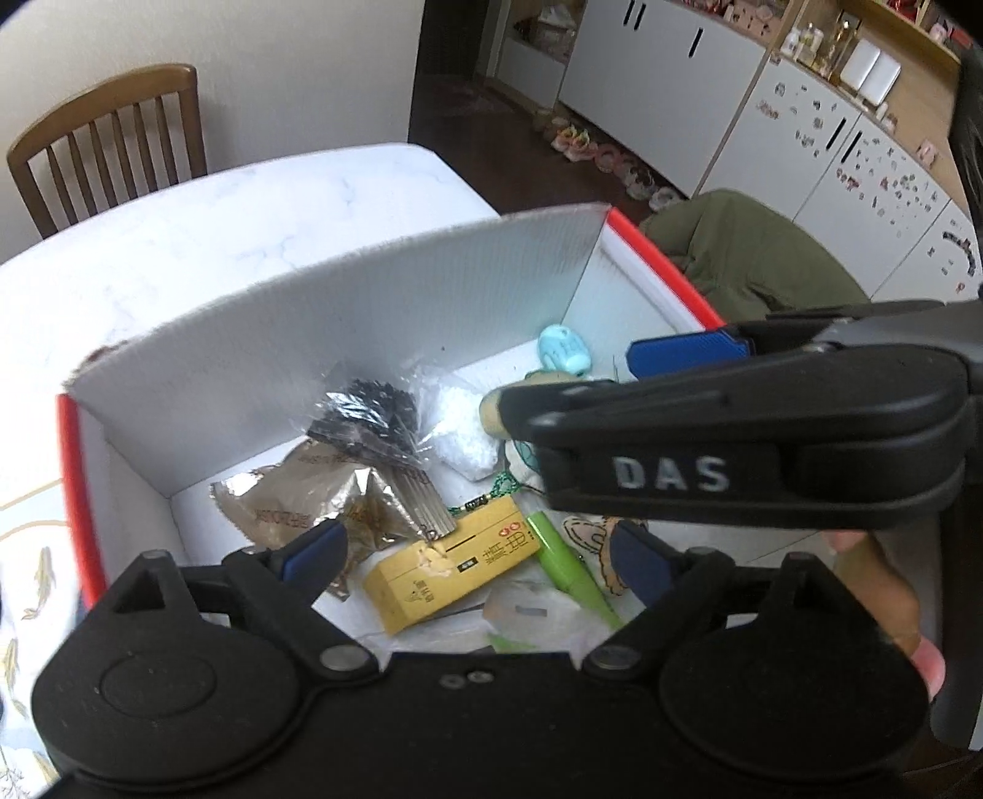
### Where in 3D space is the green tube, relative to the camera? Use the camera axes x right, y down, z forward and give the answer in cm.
3.6, 6.7, 21.1

